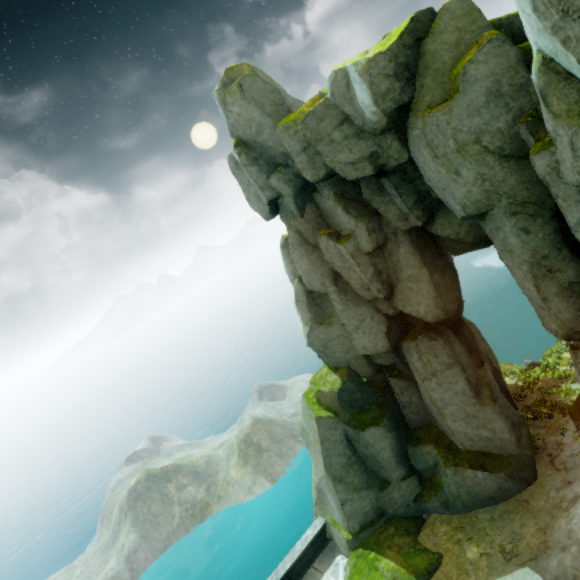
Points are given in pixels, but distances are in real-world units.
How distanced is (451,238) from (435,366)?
601 centimetres

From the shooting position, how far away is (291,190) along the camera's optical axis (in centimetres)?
1686

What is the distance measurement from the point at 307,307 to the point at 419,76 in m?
11.0

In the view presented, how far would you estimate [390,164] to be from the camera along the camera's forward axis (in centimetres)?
1282

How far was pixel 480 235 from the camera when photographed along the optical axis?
44.1 ft

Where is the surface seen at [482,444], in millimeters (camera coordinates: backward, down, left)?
(-17298, 6094, -7702)

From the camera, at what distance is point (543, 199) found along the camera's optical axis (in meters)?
9.47

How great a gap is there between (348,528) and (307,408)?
17.1 ft

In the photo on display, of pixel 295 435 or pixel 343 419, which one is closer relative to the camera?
pixel 343 419

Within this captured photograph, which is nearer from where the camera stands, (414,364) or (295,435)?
(414,364)

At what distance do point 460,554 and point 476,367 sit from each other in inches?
265

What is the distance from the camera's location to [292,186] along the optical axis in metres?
16.8

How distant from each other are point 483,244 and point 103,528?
64.8 m

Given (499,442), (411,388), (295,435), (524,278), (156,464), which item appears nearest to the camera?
(524,278)

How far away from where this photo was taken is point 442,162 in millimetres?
10233

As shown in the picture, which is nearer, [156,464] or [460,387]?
[460,387]

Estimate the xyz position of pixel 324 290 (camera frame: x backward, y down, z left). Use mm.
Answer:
(-18460, -70, -1544)

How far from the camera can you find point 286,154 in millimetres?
16475

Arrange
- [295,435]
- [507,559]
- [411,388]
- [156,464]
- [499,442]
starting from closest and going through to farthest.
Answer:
[507,559]
[499,442]
[411,388]
[295,435]
[156,464]

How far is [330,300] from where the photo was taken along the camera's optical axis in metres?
18.8

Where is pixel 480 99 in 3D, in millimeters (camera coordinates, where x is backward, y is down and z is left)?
(-9603, -4487, -4482)

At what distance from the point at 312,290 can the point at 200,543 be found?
4198 cm

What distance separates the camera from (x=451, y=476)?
17.5m
